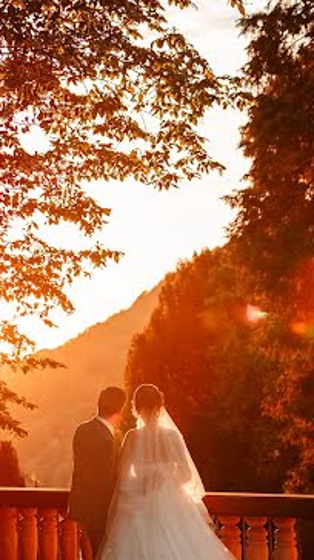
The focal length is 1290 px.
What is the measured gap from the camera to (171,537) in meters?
9.63

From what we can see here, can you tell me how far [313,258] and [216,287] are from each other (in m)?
20.7

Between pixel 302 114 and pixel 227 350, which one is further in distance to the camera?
pixel 227 350

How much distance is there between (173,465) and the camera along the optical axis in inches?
392

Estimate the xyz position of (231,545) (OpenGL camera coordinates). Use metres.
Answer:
(0.62, -2.20, -10.65)

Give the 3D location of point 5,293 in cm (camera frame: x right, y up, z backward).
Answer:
(-214, -20, -1818)

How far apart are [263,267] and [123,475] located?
22.5m

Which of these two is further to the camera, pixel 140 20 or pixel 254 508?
pixel 140 20

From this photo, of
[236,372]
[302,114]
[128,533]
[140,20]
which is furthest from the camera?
[236,372]

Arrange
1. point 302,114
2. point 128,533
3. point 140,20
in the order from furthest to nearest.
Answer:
point 302,114
point 140,20
point 128,533

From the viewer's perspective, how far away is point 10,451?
50.2m

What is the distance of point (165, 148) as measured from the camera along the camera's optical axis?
1604 centimetres

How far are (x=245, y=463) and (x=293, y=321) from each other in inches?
573

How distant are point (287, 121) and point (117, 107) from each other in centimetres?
1622

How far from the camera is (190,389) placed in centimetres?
5337

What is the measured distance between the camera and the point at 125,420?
51389 millimetres

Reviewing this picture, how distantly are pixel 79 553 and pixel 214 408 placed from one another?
38095mm

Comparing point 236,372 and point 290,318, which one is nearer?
point 290,318

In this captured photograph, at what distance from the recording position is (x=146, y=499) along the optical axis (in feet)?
32.3

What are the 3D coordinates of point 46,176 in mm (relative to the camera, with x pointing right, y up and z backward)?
(-1462, 1369, -17125)

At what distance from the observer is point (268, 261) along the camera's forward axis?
3208 cm

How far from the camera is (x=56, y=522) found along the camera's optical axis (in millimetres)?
11853

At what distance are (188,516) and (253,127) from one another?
76.4 feet
